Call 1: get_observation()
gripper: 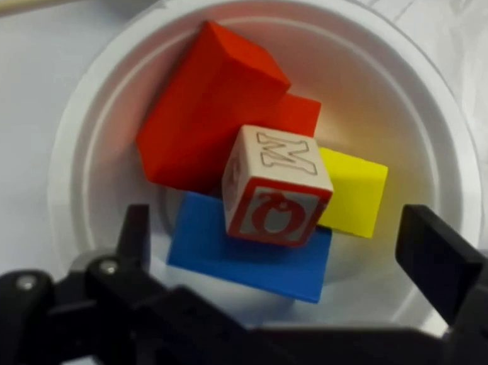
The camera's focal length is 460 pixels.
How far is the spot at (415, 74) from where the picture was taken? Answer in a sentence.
In camera coordinates, the spot at (415, 74) has a depth of 7.4 inches.

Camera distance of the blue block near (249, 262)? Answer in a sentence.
Looking through the camera, the blue block near (249, 262) is about 7.3 inches away.

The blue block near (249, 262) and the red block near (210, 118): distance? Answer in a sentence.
Measured point to point, the blue block near (249, 262) and the red block near (210, 118) are 2.3 inches apart.

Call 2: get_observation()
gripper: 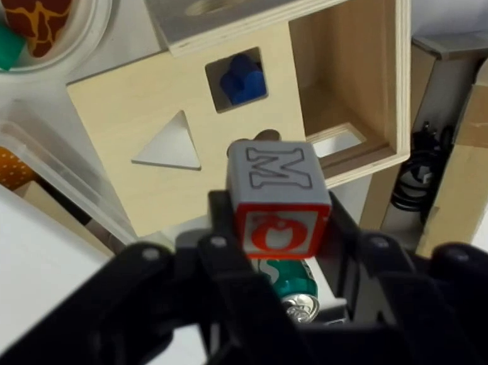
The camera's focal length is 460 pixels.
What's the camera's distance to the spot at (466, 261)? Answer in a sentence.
Along the camera's viewing axis, the spot at (466, 261) is 4.9 inches out.

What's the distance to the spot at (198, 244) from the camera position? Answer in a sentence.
The range from the camera to the spot at (198, 244) is 5.0 inches.

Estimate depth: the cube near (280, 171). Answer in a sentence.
The distance between the lens and the cube near (280, 171) is 6.4 inches.

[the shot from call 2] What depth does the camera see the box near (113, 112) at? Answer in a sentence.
The box near (113, 112) sits 10.4 inches from the camera.

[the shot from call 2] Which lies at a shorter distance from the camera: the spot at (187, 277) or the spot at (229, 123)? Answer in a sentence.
Of the spot at (187, 277) and the spot at (229, 123), the one in front from the camera's view is the spot at (187, 277).

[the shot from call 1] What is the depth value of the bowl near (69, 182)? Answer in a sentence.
The camera is separated from the bowl near (69, 182) by 5.8 inches.

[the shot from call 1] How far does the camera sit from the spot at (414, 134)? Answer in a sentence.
The camera is separated from the spot at (414, 134) by 7.9 inches.

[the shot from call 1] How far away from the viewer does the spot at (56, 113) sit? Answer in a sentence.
Seen from the camera, the spot at (56, 113) lies at a depth of 8.2 inches.

